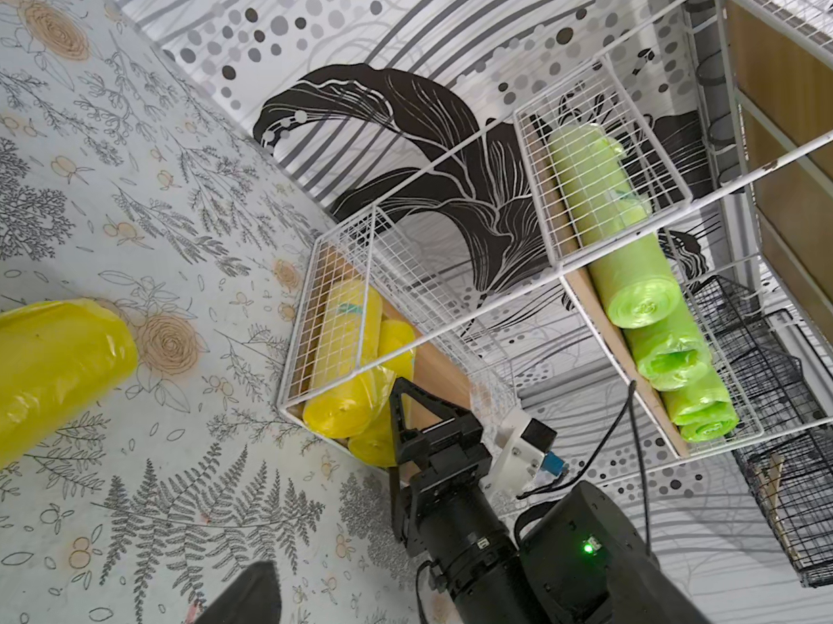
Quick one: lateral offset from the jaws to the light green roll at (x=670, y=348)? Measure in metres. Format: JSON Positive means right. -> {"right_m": 0.160}
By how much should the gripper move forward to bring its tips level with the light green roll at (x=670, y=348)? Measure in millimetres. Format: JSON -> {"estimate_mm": 213}
